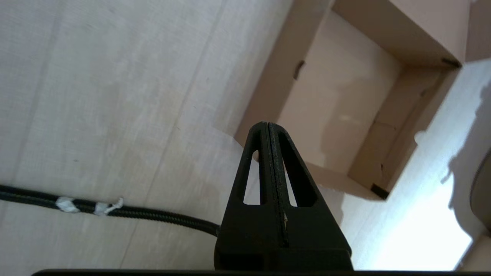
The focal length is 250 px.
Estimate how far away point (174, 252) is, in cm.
54.6
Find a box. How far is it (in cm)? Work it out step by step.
Location: (367, 58)
Opposite edges: (278, 37), (438, 107)
Size in pixels = sqrt((438 - 278)^2 + (107 - 37)^2) = 175 px
Physical size: about 35.6 cm
Depth = focal length * physical size / size in pixels = 250 * 35.6 / 175 = 50.9 cm
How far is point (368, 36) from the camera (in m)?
0.54
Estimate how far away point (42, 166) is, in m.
0.41
